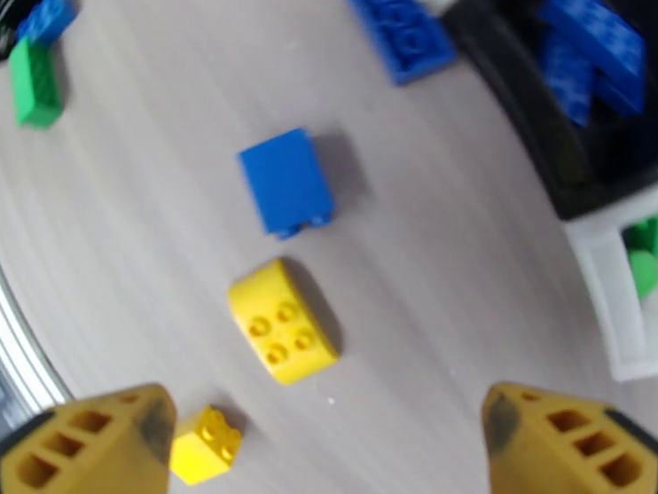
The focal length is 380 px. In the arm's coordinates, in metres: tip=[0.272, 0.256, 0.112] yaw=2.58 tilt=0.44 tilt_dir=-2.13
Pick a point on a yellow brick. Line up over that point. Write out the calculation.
Yellow brick: pixel (278, 324)
Spot straight below the gripper: (339, 312)
Offset right in the picture ≈ -0.031 m
Offset up in the picture ≈ 0.000 m
Picture right, in the arm's axes = (cos(yaw), sin(yaw)) = (cos(2.58), sin(2.58)) = (-0.846, 0.533)
Picture up, in the arm's axes = (-sin(yaw), cos(yaw)) = (-0.533, -0.846)
Move = offset right × picture right + offset up × picture up = -0.031 × (-0.846, 0.533) + 0.000 × (-0.533, -0.846) = (0.026, -0.017) m
Goal = tip + move = (0.272, 0.256) + (0.026, -0.017) = (0.298, 0.239) m
Distance to move = √(0.026² + (-0.017)²) = 0.031 m
Lined up before the move (within 0.02 m)? 0.031 ≥ 0.02, so no
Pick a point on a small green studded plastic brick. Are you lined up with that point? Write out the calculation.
Small green studded plastic brick: pixel (36, 96)
Spot straight below the gripper: (339, 312)
Offset right in the picture ≈ -0.187 m
Offset up in the picture ≈ 0.130 m
Picture right, in the arm's axes = (cos(yaw), sin(yaw)) = (cos(2.58), sin(2.58)) = (-0.846, 0.533)
Picture up, in the arm's axes = (-sin(yaw), cos(yaw)) = (-0.533, -0.846)
Move = offset right × picture right + offset up × picture up = -0.187 × (-0.846, 0.533) + 0.130 × (-0.533, -0.846) = (0.089, -0.210) m
Goal = tip + move = (0.272, 0.256) + (0.089, -0.210) = (0.361, 0.046) m
Distance to move = √(0.089² + (-0.210)²) = 0.228 m
Lined up (within 0.02 m)? 0.228 ≥ 0.02, so no
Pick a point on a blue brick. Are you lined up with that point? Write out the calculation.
Blue brick: pixel (413, 45)
Spot straight below the gripper: (339, 312)
Offset right in the picture ≈ 0.038 m
Offset up in the picture ≈ 0.135 m
Picture right, in the arm's axes = (cos(yaw), sin(yaw)) = (cos(2.58), sin(2.58)) = (-0.846, 0.533)
Picture up, in the arm's axes = (-sin(yaw), cos(yaw)) = (-0.533, -0.846)
Move = offset right × picture right + offset up × picture up = 0.038 × (-0.846, 0.533) + 0.135 × (-0.533, -0.846) = (-0.104, -0.094) m
Goal = tip + move = (0.272, 0.256) + (-0.104, -0.094) = (0.168, 0.162) m
Distance to move = √((-0.104)² + (-0.094)²) = 0.140 m
Lined up (within 0.02 m)? 0.140 ≥ 0.02, so no
